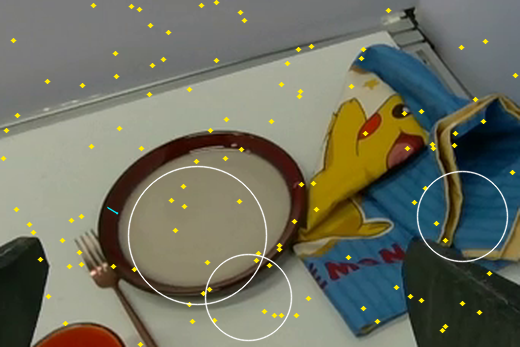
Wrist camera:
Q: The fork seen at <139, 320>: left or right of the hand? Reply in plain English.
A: Left, I think.
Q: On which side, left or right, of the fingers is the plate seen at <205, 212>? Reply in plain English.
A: I'd say left.
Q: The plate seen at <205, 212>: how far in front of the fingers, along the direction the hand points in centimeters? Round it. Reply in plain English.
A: Looks like 27 centimeters.
